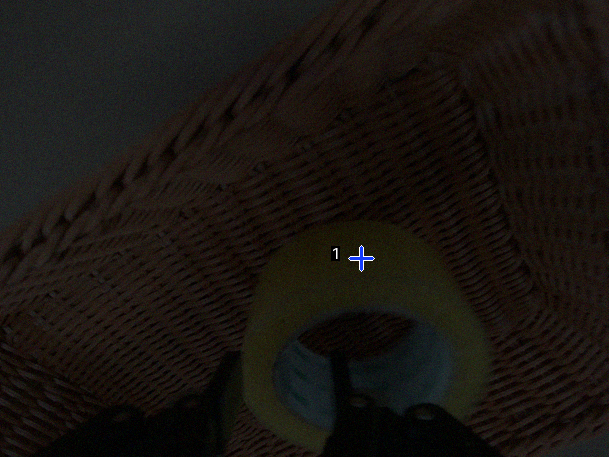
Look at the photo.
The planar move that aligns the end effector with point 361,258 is one inch to the right and two inches up.
